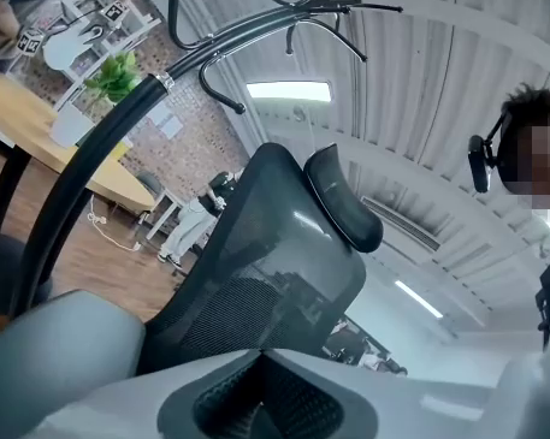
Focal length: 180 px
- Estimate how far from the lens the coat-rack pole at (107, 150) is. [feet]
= 0.8
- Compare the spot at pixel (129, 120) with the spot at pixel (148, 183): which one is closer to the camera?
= spot at pixel (129, 120)
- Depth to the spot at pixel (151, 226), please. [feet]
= 9.0
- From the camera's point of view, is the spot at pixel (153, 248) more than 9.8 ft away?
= no
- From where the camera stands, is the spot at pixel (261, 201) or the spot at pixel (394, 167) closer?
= spot at pixel (261, 201)
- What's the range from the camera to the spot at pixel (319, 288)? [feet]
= 1.4
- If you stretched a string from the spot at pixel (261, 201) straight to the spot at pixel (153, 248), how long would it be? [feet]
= 8.2
